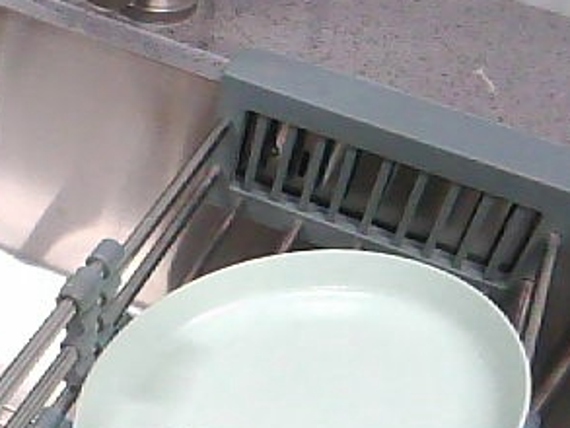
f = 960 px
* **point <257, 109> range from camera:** 51.4 centimeters
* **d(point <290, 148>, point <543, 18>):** 19.9 centimeters
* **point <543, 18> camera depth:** 62.2 centimeters
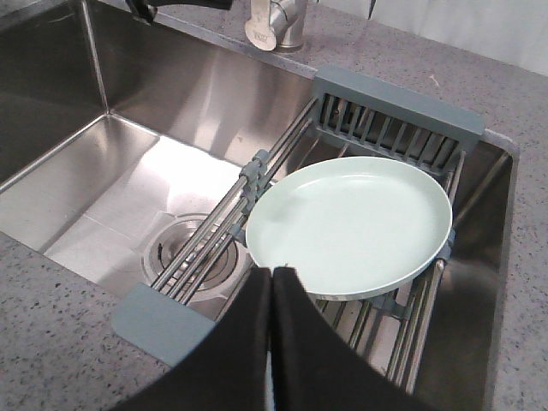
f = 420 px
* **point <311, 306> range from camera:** 9.4 centimeters
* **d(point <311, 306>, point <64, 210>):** 56.4 centimeters
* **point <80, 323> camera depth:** 25.9 centimeters
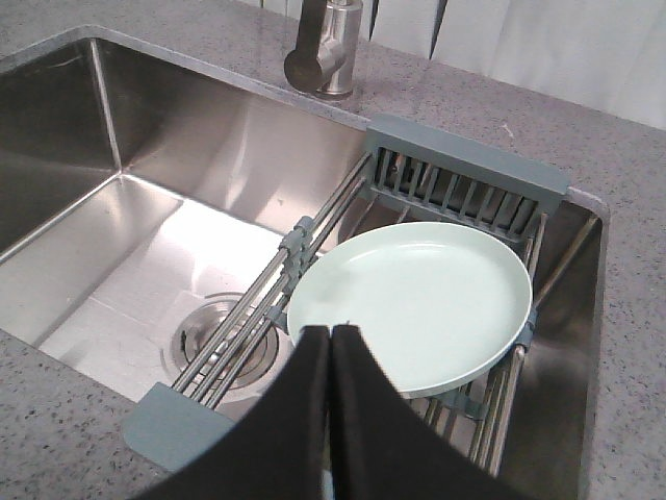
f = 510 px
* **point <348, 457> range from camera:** 7.0 centimeters
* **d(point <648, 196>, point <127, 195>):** 60.2 centimeters
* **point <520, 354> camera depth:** 34.0 centimeters
